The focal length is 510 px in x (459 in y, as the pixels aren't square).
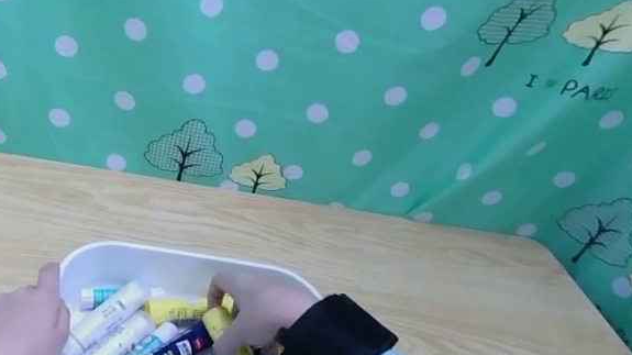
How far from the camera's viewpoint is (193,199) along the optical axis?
25.58 inches

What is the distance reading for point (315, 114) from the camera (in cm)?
64.3

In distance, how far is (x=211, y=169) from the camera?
0.67m

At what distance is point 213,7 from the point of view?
537 millimetres

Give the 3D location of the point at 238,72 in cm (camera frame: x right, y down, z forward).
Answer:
(-8.8, -13.5, 58.9)

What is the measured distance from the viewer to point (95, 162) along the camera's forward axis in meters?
0.62

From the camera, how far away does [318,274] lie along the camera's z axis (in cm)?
61.2

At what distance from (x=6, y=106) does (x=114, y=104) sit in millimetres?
136

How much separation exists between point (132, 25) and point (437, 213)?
501mm

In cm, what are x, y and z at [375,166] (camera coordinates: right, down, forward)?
(7.5, -1.7, 71.2)

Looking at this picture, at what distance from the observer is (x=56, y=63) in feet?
1.77

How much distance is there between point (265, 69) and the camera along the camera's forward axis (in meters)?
0.59

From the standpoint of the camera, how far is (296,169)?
69.5cm

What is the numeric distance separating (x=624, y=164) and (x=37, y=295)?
0.73m

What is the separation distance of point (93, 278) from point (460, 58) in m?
0.48

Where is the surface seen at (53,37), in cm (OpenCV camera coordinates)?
(-29.1, -17.5, 52.4)

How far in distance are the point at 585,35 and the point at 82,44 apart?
56.4 cm
